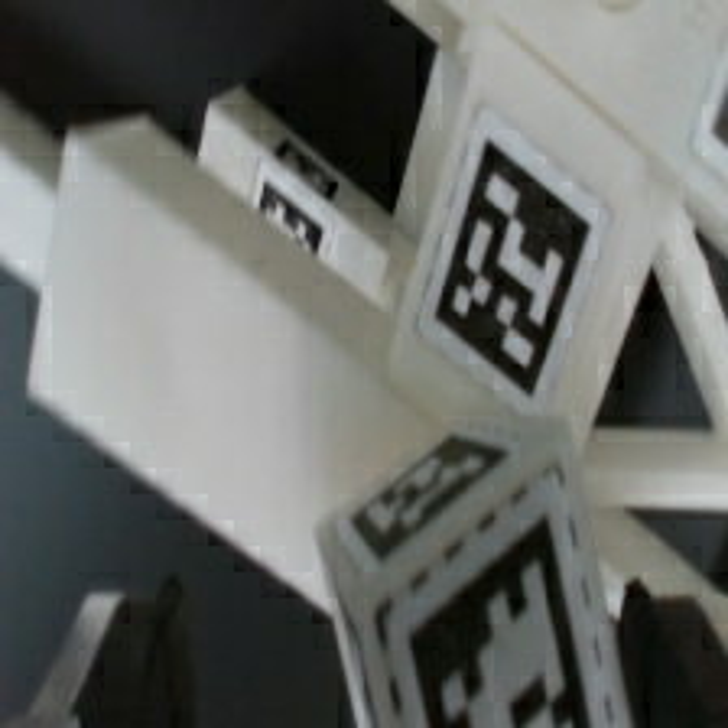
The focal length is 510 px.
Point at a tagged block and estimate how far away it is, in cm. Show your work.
Location: (534, 258)
Edges: (433, 210), (645, 271)
Size in pixels = sqrt((645 - 433)^2 + (271 - 210)^2) = 221 px
True size ≈ 3.9 cm
Depth = focal length * true size / size in pixels = 510 * 3.9 / 221 = 9.0 cm
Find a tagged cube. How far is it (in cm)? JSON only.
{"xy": [466, 589], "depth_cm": 5.8}
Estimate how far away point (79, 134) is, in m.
0.085
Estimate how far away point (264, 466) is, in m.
0.090
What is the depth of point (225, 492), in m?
0.091
